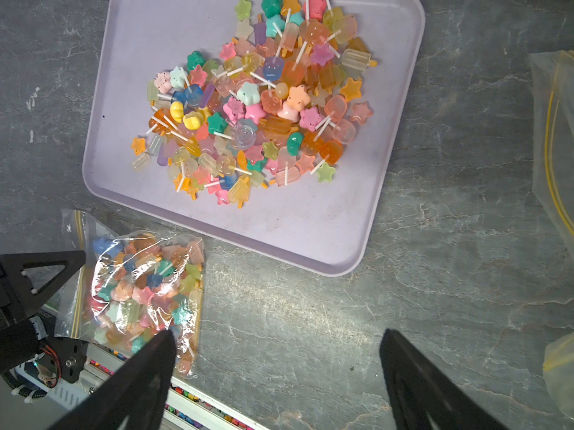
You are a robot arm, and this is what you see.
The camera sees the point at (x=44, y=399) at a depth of 36.1 centimeters.
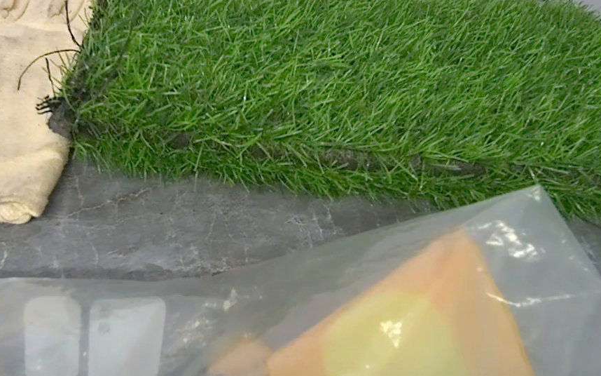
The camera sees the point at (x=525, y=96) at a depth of 28.4 centimeters.
